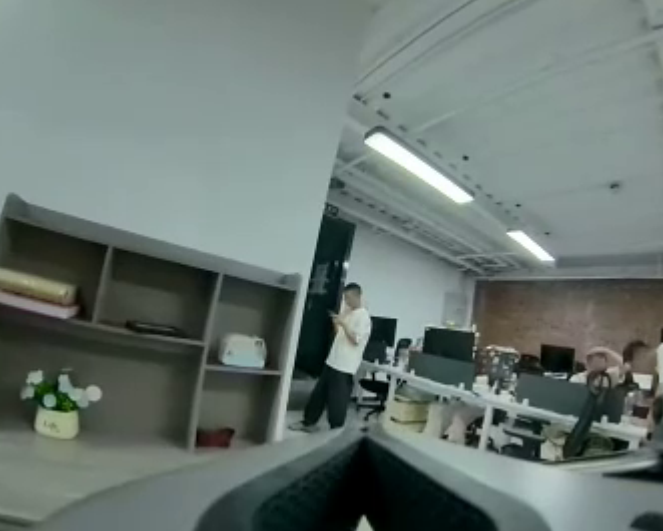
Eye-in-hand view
[request] Looking at this photo, is the spot at pixel (x=319, y=299) or the spot at pixel (x=353, y=65) farther from where the picture was taken?
[reply] The spot at pixel (x=319, y=299)
[request] What is the distance between the camera and the spot at pixel (x=345, y=301)?
[reply] 8.9 feet
[request] Which is further into the scene, the spot at pixel (x=291, y=31) or the spot at pixel (x=475, y=79)?
[reply] The spot at pixel (x=475, y=79)
[request] Give me the range from the camera to the spot at pixel (x=537, y=299).
[reply] 13.1 feet
[request] Estimate the distance between the camera and the spot at pixel (x=355, y=197).
[reply] 12.0 feet
[request] Can you measure the spot at pixel (x=291, y=31) to the spot at pixel (x=319, y=299)?
[reply] 10.4 feet
